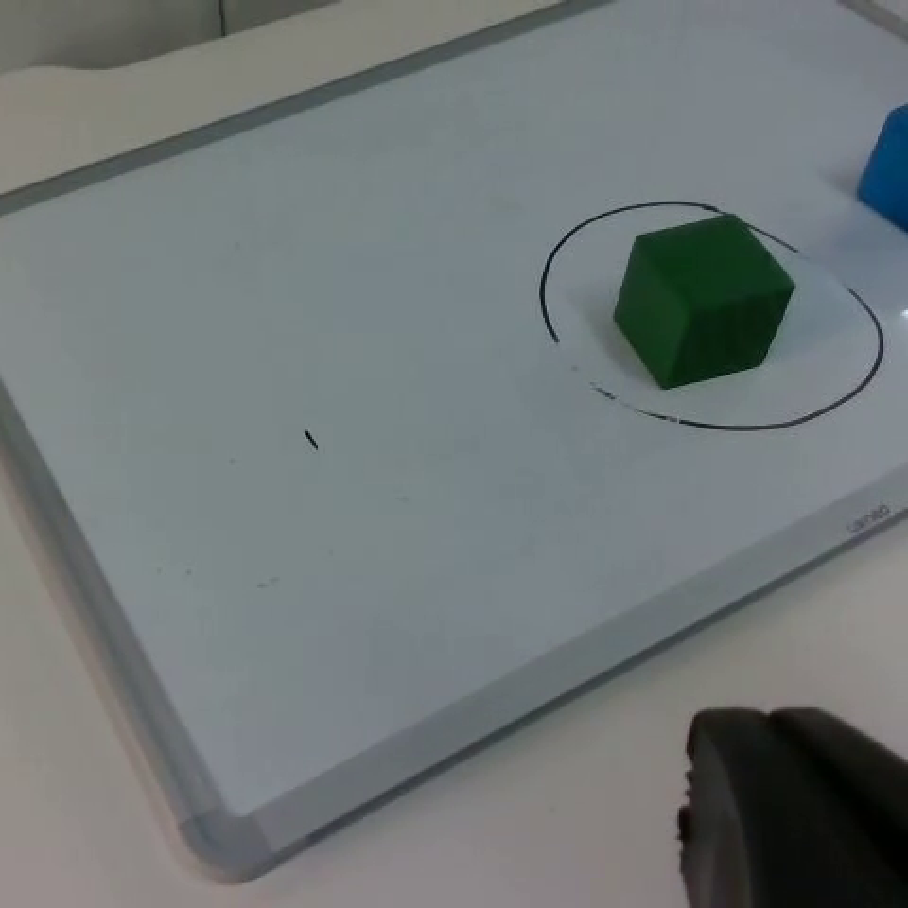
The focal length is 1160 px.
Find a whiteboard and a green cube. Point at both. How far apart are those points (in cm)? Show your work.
Whiteboard: pixel (367, 496), depth ≈ 48.8 cm
Green cube: pixel (704, 301), depth ≈ 48.2 cm
Difference in the image plane ≈ 16.0 cm
Depth difference = 48.8 − 48.2 = 0.6 cm
Straight-line distance = √(difference in the image plane² + depth difference²) = √(16.0² + 0.6²) = 16.0 cm
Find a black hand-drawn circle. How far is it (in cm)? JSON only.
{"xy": [640, 207], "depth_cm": 60.5}
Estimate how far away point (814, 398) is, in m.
0.514
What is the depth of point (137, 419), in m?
0.523
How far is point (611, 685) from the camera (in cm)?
42.9
